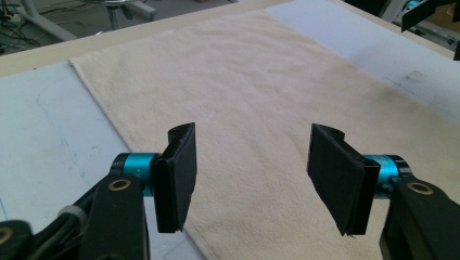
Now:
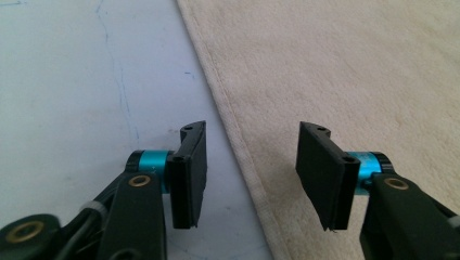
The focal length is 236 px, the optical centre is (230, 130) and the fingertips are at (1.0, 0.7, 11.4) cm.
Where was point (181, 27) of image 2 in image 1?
[90, 98]
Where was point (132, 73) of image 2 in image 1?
[66, 127]
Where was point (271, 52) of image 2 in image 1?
[143, 96]
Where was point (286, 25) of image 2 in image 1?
[151, 81]
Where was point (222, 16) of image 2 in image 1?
[112, 86]
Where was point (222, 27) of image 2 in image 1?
[113, 91]
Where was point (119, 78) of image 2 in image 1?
[59, 131]
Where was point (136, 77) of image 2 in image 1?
[68, 129]
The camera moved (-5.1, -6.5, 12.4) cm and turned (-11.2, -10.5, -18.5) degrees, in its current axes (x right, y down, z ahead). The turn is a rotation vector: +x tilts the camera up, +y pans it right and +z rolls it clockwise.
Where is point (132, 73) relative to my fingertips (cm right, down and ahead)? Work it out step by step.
Same point in image 1: (66, 127)
Lens distortion: small
Corrected for the turn = (66, 127) rotated by (11.2, 10.5, 18.5) degrees = (134, 41)
Disparity in y = 41 - 73 = -32 px
Pixels from centre = 41 - 130 = -89 px
Depth = (focal length · move down - pixels from centre · move ahead) / disparity = (236 · (-6.5) - (-89) · 12.4) / (-32) = (-1534 - (-1103.6)) / (-32) = -430.4 / (-32) = 13.4 cm
Right of the camera = (x - centre x) · depth / focal length = (132 - 230) · 13.4 / 236 = -5.6 cm
Down from the camera = (y - centre y) · depth / focal length = (73 - 130) · 13.4 / 236 = -3.2 cm
Offset = (right, down, depth) - fingertips = (-5.6, -3.2, 13.4) - (1.0, 0.7, 11.4) = (-6.6, -3.9, 2.0) cm
Between the fingers? no
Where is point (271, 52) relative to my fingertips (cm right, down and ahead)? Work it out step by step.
Same point in image 1: (143, 96)
Lens distortion: small
Corrected for the turn = (143, 96) rotated by (11.2, 10.5, 18.5) degrees = (208, 30)
Disparity in x = 208 - 271 = -63 px
Pixels from centre = 208 - 230 = -22 px
Depth = (focal length · move right - pixels from centre · move ahead) / disparity = (236 · (-5.1) - (-22) · 12.4) / (-63) = (-1203.6 - (-272.8)) / (-63) = -930.8 / (-63) = 14.8 cm
Right of the camera = (x - centre x) · depth / focal length = (271 - 230) · 14.8 / 236 = 2.6 cm
Down from the camera = (y - centre y) · depth / focal length = (52 - 130) · 14.8 / 236 = -4.9 cm
Offset = (right, down, depth) - fingertips = (2.6, -4.9, 14.8) - (1.0, 0.7, 11.4) = (1.6, -5.6, 3.4) cm
Between the fingers? no
